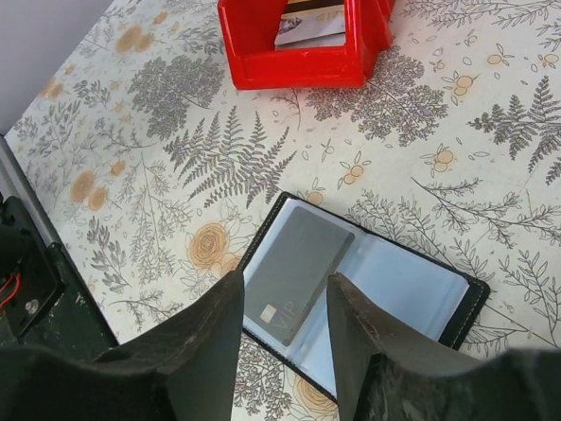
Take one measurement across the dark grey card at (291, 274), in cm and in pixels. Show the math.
Real size ≈ 8.3 cm
Opposite edges: (260, 326), (324, 221)
Size in pixels = √((324 - 260)² + (326 - 221)²) = 123 px
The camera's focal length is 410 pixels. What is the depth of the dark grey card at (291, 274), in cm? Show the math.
Depth = focal length × real size / size in pixels = 410 × 8.3 / 123 = 27.7 cm
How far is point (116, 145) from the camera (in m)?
0.457
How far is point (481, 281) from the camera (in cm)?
22.9
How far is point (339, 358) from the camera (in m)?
0.114
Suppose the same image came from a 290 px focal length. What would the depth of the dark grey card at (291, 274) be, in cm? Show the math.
Depth = focal length × real size / size in pixels = 290 × 8.3 / 123 = 19.6 cm
